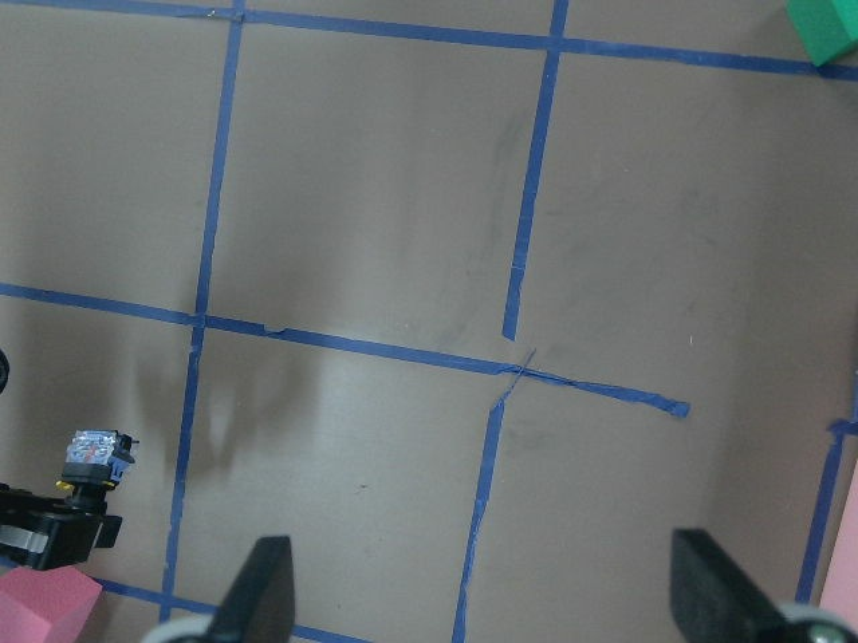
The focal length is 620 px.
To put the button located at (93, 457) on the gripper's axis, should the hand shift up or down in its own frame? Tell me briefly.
Move the gripper down.
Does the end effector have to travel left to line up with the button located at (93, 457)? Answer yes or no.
yes
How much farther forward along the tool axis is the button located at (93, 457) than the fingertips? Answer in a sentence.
Depth-wise, along the approach, the button located at (93, 457) lies in front of the fingers by 21.4 cm.
